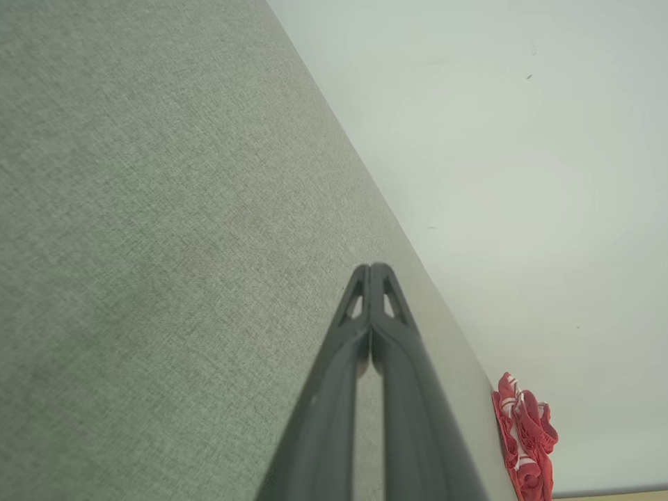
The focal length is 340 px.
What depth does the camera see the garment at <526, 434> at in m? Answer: approximately 0.552 meters
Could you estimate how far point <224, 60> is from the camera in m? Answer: approximately 0.299 meters
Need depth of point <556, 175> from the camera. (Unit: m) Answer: approximately 0.579 meters
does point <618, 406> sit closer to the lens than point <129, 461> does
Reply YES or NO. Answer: NO
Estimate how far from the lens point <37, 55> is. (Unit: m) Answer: approximately 0.169 meters
